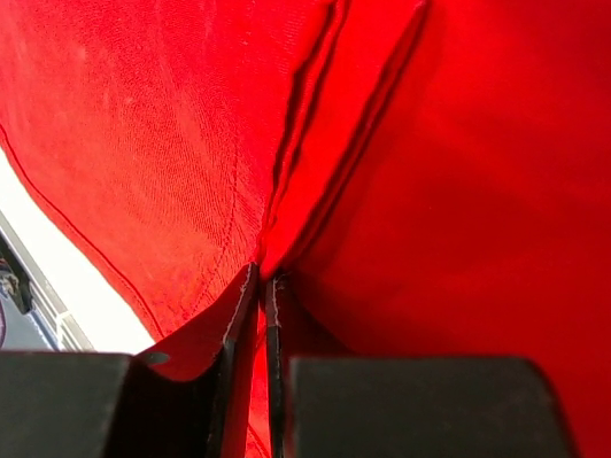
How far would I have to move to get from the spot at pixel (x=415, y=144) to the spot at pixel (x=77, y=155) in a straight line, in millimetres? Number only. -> 180
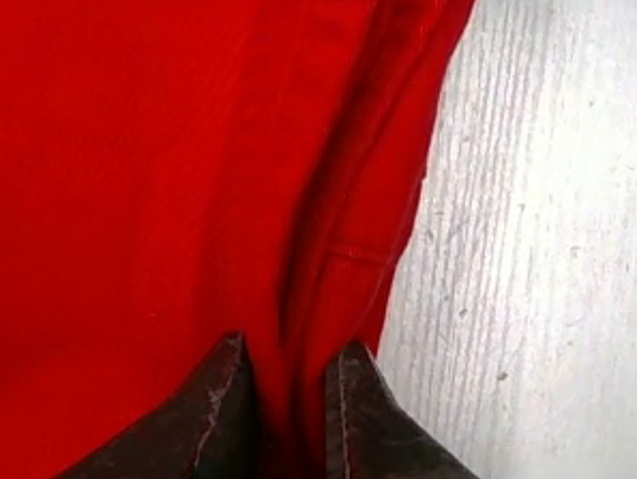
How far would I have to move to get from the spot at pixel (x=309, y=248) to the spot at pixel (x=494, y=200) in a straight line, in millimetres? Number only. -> 55
